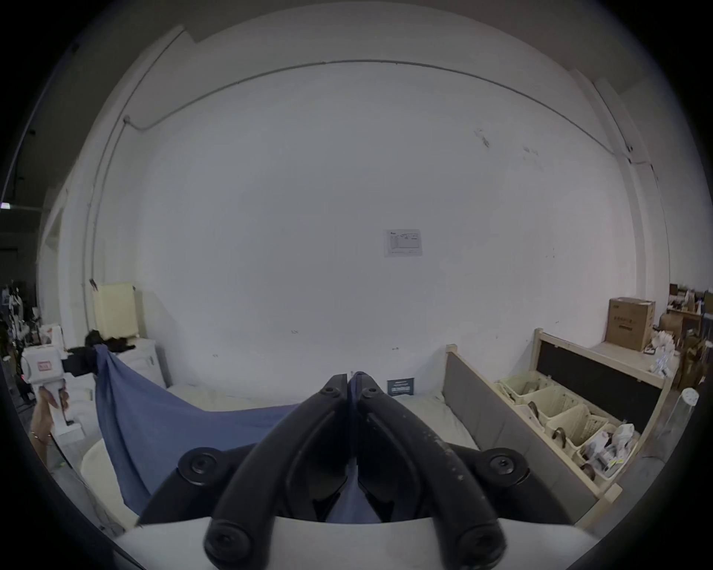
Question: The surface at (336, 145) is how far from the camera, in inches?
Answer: Around 45.8 inches.

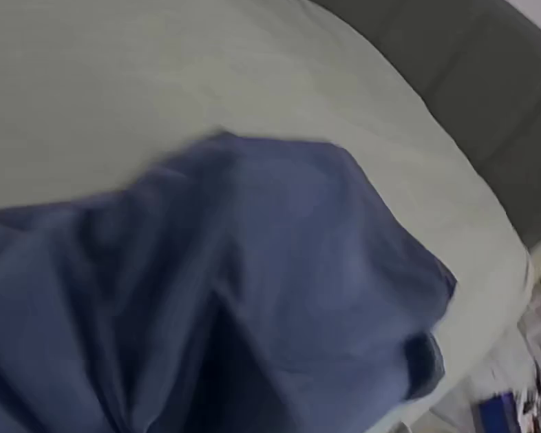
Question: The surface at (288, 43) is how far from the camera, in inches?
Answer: Around 22.2 inches.

